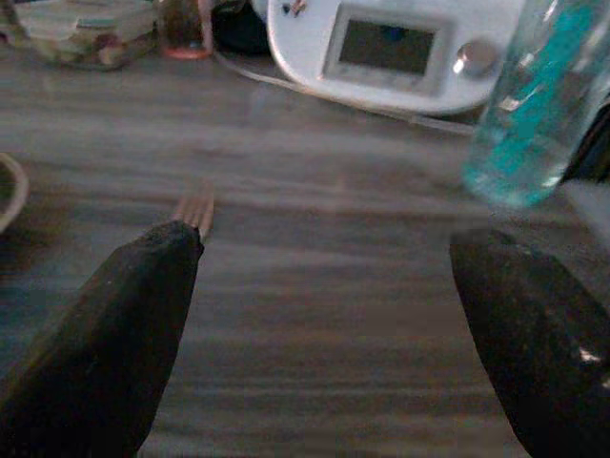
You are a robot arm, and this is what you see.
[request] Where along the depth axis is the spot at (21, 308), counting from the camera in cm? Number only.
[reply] 17.2
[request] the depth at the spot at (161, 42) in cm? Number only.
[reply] 52.7
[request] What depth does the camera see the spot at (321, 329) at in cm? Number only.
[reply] 17.6
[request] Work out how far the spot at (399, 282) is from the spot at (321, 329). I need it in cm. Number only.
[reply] 5.4
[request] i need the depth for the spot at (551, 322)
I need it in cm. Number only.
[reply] 6.3
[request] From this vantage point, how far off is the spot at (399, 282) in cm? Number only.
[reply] 20.5
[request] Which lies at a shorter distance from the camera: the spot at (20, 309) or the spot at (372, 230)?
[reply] spot at (20, 309)
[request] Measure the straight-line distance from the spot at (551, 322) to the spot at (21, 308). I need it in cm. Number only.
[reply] 20.0
